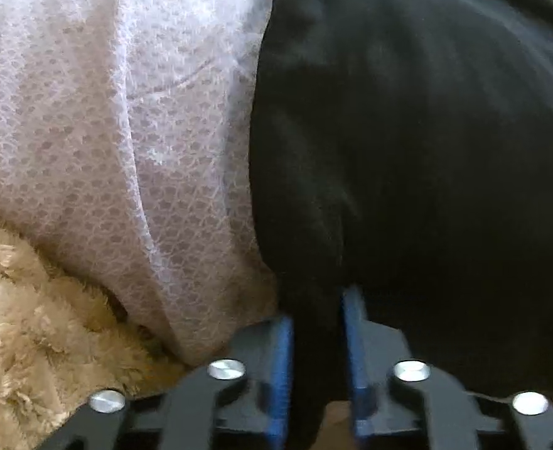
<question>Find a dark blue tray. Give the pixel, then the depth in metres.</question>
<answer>not visible</answer>
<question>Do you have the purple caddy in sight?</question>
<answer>no</answer>
